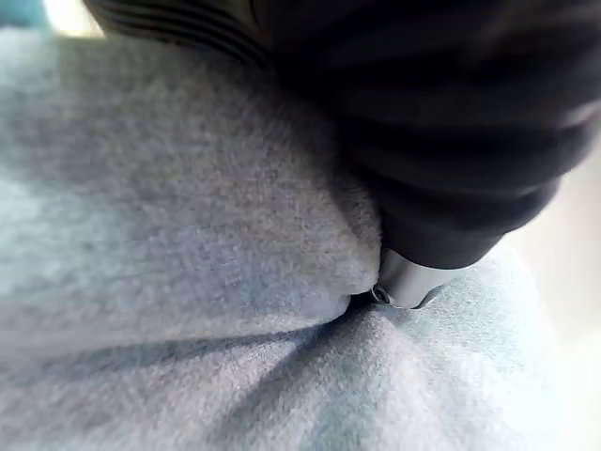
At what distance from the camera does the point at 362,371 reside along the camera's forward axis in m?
0.072

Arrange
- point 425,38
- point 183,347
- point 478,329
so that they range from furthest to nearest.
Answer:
1. point 478,329
2. point 183,347
3. point 425,38

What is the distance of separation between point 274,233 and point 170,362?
0.034m

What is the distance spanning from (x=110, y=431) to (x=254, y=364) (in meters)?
0.028

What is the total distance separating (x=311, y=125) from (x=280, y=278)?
1.29 inches

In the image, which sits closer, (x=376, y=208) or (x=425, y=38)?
(x=425, y=38)

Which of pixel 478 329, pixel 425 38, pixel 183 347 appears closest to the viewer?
pixel 425 38

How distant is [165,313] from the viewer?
0.050 metres

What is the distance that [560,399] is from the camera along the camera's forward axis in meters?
0.104

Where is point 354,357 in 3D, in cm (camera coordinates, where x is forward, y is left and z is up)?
(7.4, -1.2, -3.2)

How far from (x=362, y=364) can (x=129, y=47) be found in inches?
3.17

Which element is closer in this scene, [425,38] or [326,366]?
[425,38]

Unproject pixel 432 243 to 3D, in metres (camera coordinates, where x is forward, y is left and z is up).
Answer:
(0.064, -0.028, -0.002)

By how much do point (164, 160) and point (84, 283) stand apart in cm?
2.2

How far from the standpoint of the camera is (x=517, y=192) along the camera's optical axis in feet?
0.163

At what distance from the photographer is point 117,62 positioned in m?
0.043

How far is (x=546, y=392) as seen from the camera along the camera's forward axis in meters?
0.101

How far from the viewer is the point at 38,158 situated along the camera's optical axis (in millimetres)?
41

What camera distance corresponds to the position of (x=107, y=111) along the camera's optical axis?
43 mm

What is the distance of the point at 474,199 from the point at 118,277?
0.208 feet

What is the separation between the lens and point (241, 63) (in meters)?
0.053

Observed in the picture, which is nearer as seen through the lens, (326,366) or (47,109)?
(47,109)

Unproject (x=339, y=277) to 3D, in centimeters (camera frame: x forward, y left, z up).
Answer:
(6.4, -0.7, -1.0)
